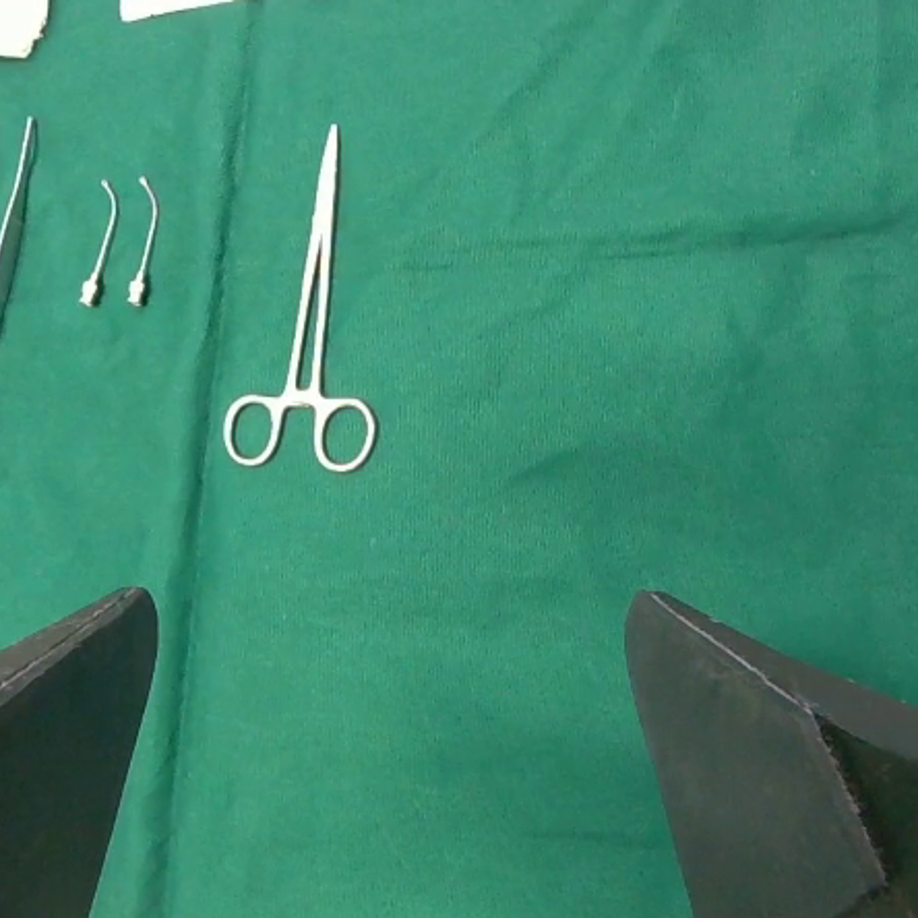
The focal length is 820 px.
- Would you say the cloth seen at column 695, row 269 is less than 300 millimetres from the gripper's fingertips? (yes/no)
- Yes
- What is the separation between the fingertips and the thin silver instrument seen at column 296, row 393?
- 152 millimetres
